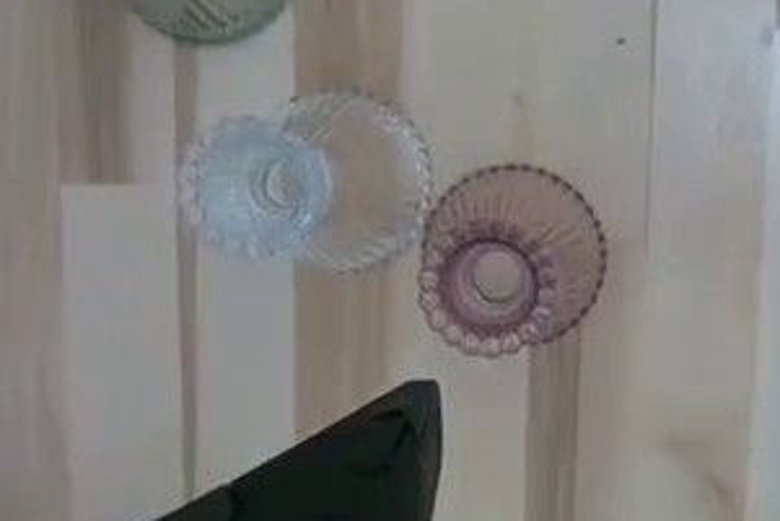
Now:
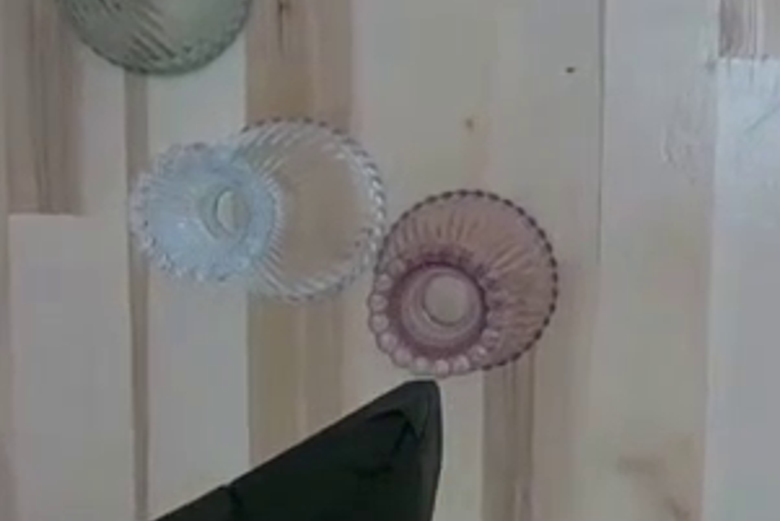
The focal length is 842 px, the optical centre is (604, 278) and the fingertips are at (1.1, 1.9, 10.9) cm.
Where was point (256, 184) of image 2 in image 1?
[305, 157]
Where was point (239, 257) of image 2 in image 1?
[289, 231]
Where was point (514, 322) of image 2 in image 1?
[564, 300]
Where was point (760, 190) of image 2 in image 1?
out of view
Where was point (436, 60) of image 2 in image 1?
[485, 32]
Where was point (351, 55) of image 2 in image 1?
[399, 26]
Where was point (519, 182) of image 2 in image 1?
[567, 157]
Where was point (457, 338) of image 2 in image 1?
[507, 315]
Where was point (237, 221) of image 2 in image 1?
[286, 194]
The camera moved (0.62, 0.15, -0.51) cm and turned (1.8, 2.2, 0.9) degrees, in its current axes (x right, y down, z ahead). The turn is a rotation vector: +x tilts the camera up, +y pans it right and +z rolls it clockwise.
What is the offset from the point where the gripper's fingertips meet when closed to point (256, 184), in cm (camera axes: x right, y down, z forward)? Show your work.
Same point in image 1: (305, 157)
Lens distortion: small, but there's too little parallax to triangulate reliably
Depth by eye ≈ 23.7 cm
Right of the camera = (x - centre x) · depth / focal length = (256 - 604) · 23.7 / 842 = -9.8 cm
Down from the camera = (y - centre y) · depth / focal length = (184 - 278) · 23.7 / 842 = -2.6 cm
Offset = (right, down, depth) - fingertips = (-9.8, -2.6, 23.7) - (1.1, 1.9, 10.9) = (-10.9, -4.5, 12.8) cm
Is that point where the fingertips would close? no
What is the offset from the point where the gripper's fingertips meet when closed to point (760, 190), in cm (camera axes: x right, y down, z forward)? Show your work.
Same point in image 1: out of view, so can't triangulate
Depth by eye ≈ 32.5 cm
Right of the camera = (x - centre x) · depth / focal length = (760 - 604) · 32.5 / 842 = 6.0 cm
Down from the camera = (y - centre y) · depth / focal length = (190 - 278) · 32.5 / 842 = -3.4 cm
Offset = (right, down, depth) - fingertips = (6.0, -3.4, 32.5) - (1.1, 1.9, 10.9) = (4.9, -5.3, 21.6) cm
Is that point where the fingertips would close? no
